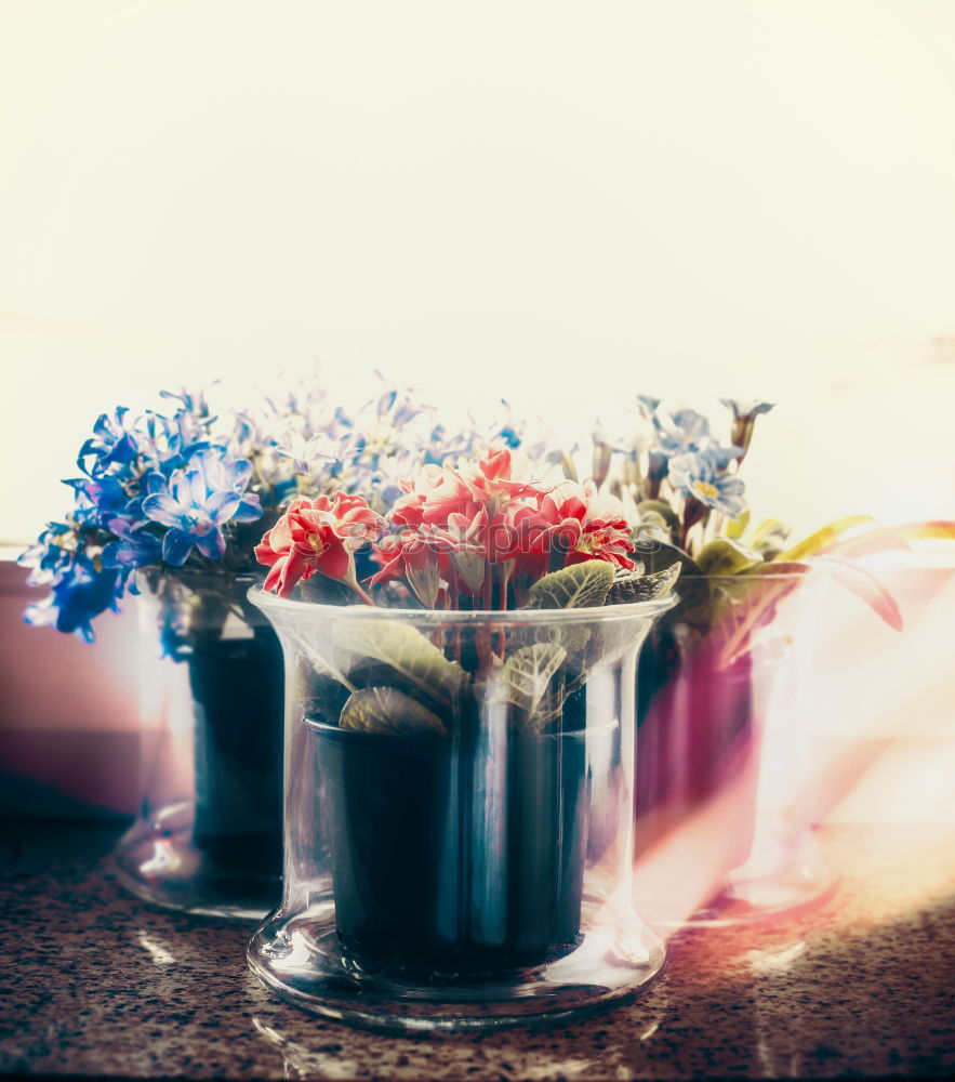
required jaw opening for the black plastic flower pot at (453, 847): 98mm
the black plastic flower pot at (453, 847) / the blue flower cluster at (219, 485) distance: 179mm
width of the glass vase at (456, 814): 154mm
